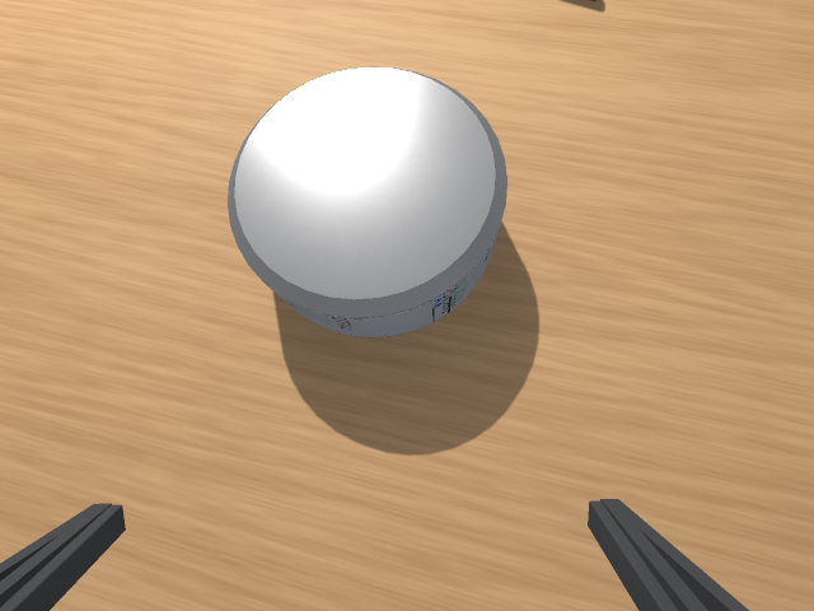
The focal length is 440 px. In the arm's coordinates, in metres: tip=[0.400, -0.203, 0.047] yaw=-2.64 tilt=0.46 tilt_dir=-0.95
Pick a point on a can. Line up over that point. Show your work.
Can: pixel (369, 200)
Where the gripper would land: (391, 478)
Offset right in the image ≈ -0.003 m
Offset up in the image ≈ 0.078 m
Image right, in the arm's axes = (cos(yaw), sin(yaw)) = (cos(-2.64), sin(-2.64)) = (-0.877, -0.481)
Image up, in the arm's axes = (-sin(yaw), cos(yaw)) = (0.481, -0.877)
Move = offset right * image right + offset up * image up = -0.003 * (-0.877, -0.481) + 0.078 * (0.481, -0.877) = (0.040, -0.067) m
Goal = tip + move = (0.400, -0.203) + (0.040, -0.067) = (0.440, -0.270) m
Distance to move = sqrt(0.040^2 + (-0.067)^2) = 0.078 m
Lined up to begin with (within 0.02 m)? 0.078 >= 0.02, so no
